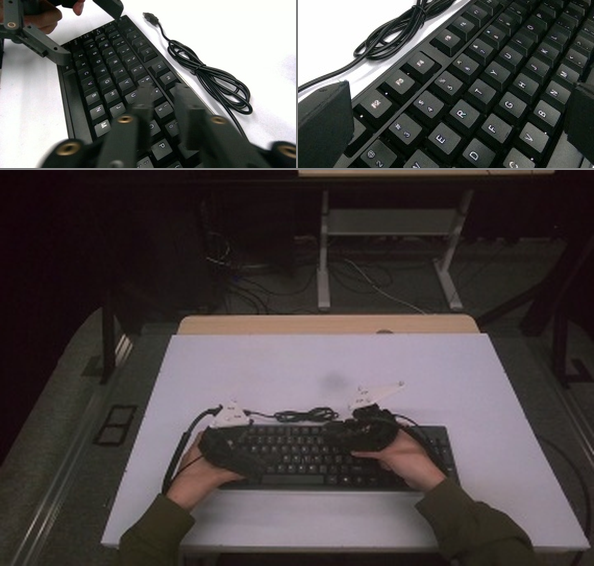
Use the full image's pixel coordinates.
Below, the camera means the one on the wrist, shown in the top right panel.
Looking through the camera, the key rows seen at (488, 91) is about 0.140 m away.
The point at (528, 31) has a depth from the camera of 0.174 m.
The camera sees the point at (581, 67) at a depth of 0.162 m.
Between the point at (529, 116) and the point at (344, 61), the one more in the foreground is the point at (529, 116).
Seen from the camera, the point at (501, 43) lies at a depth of 0.165 m.
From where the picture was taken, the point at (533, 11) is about 0.189 m away.
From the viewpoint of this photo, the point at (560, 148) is 0.129 m away.
